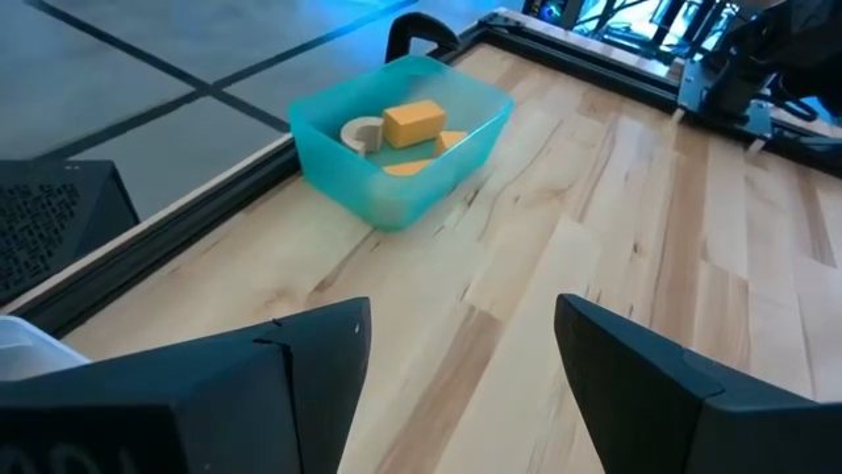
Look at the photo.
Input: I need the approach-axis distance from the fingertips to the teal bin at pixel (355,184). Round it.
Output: ~0.23 m
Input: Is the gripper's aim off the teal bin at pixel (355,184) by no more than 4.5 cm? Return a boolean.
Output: false
